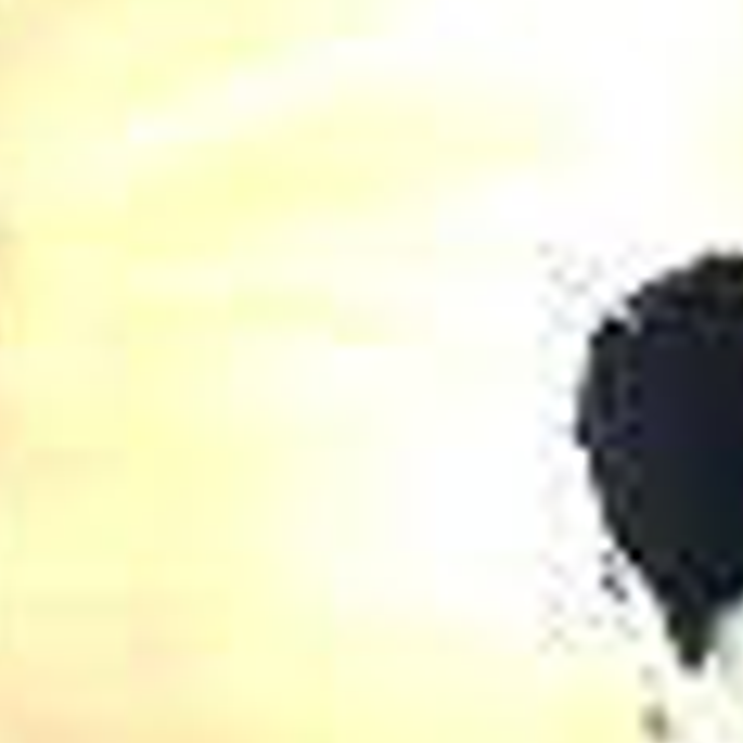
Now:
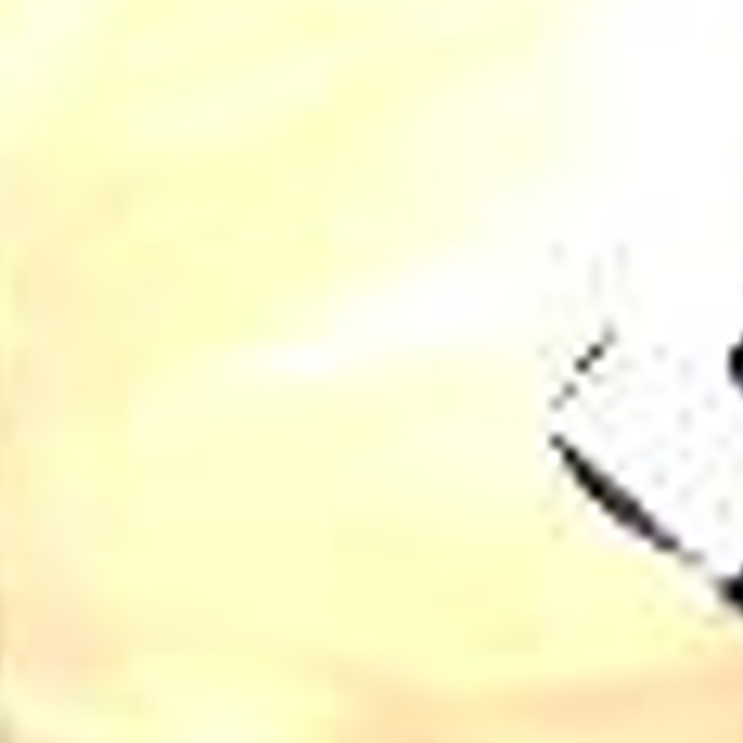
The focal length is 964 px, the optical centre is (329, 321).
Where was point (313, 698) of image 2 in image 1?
out of view
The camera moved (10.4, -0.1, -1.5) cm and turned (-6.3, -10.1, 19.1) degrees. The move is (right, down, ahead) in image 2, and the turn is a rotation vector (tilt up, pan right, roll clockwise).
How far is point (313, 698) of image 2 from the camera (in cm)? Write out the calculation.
In image 1: out of view, so can't triangulate
Depth by eye ≈ 21.4 cm
